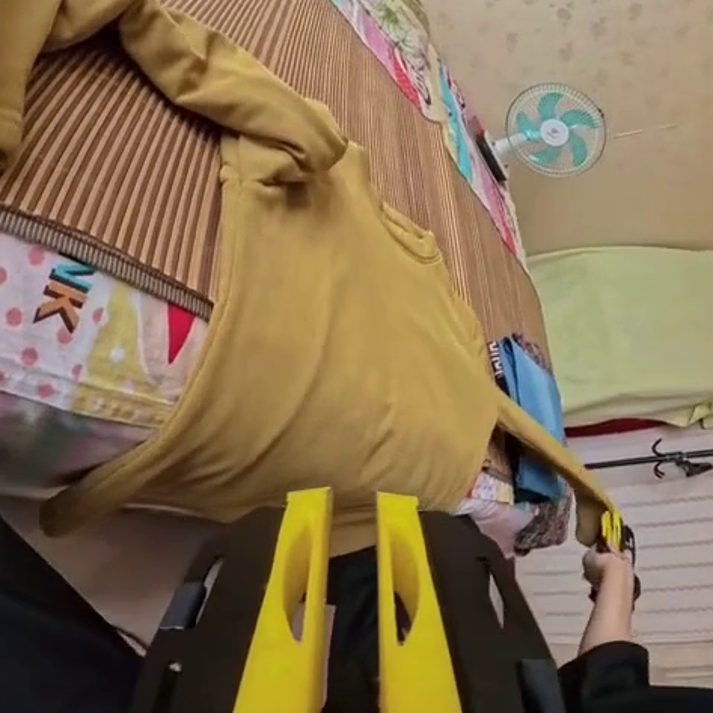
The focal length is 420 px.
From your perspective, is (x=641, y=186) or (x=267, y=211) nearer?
(x=267, y=211)

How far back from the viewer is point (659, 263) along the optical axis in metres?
2.006

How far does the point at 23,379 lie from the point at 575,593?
8.750ft

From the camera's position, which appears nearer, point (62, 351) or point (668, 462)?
point (62, 351)

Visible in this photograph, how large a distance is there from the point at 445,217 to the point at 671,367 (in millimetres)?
1736

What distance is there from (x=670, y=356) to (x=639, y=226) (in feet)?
2.286

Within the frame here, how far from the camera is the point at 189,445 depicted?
25.1 centimetres

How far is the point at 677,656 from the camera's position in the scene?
1.458 metres

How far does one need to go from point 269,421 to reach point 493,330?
26.09 inches

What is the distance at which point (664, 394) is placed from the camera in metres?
1.797

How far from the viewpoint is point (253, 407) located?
273 mm

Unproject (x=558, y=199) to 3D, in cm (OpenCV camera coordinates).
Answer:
(94.1, -81.0, 193.6)

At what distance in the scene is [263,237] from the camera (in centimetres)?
29.6

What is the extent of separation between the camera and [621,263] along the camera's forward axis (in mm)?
2083

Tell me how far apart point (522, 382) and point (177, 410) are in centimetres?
68.3

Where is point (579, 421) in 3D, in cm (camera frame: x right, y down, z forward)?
(117.9, 28.0, 207.3)

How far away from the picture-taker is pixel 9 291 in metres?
0.169

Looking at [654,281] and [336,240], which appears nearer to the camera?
[336,240]

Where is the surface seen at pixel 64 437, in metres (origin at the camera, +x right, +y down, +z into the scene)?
(-0.175, 0.036, 0.219)

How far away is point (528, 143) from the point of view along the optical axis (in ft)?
4.689

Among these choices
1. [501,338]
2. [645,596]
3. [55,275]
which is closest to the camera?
[55,275]

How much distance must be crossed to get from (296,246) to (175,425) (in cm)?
16.1

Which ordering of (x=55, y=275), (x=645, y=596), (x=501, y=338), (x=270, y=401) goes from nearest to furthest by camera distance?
(x=55, y=275), (x=270, y=401), (x=501, y=338), (x=645, y=596)
